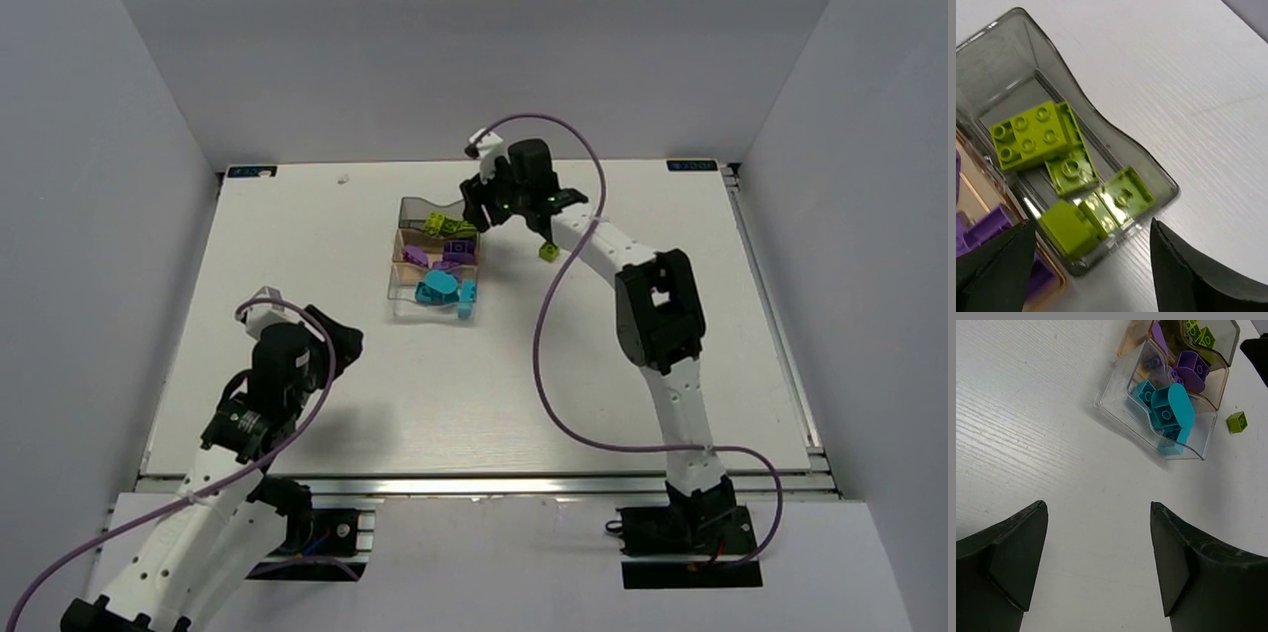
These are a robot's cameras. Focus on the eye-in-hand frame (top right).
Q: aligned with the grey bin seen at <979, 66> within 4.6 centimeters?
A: No.
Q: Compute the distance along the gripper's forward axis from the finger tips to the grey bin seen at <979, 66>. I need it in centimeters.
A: 12.6
